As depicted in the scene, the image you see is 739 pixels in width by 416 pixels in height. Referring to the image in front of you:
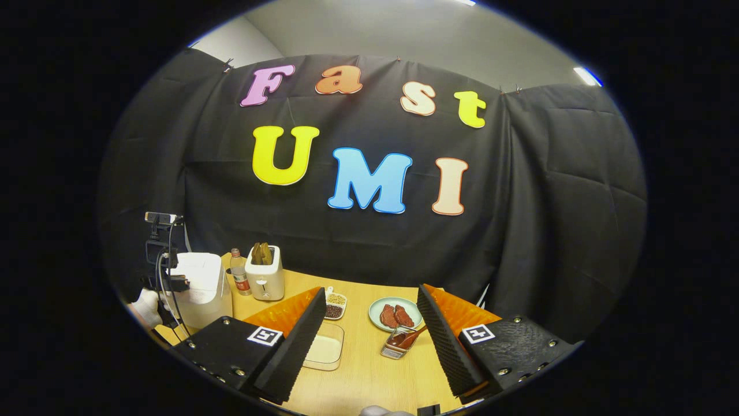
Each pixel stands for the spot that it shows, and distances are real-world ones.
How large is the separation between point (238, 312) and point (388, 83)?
130.2 cm

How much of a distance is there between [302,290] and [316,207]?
0.41m

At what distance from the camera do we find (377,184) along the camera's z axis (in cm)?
80.2

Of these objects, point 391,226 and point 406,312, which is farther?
point 391,226

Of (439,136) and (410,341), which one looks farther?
(439,136)

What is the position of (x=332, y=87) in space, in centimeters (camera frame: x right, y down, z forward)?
(-18.8, -69.6, 70.7)

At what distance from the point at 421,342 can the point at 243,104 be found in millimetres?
1439

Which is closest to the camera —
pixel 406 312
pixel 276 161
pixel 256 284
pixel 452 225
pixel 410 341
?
pixel 410 341

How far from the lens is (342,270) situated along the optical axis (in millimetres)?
850

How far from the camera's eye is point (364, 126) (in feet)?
2.48

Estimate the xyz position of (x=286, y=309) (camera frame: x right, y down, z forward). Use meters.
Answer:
(-0.056, 0.073, 0.098)

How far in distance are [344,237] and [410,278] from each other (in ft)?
1.36

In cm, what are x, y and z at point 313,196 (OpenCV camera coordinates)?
(-25.0, -7.6, 78.4)

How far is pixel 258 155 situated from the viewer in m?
0.72

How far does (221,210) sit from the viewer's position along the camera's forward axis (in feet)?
2.43

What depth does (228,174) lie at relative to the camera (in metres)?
0.72

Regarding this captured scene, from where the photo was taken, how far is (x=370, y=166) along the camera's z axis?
78.6cm

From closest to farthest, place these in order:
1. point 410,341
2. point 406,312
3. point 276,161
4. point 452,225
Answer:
1. point 410,341
2. point 406,312
3. point 276,161
4. point 452,225

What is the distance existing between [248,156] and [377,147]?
625 mm

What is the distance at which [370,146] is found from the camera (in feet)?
2.53

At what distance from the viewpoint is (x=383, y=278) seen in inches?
34.32

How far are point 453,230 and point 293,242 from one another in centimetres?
78.3
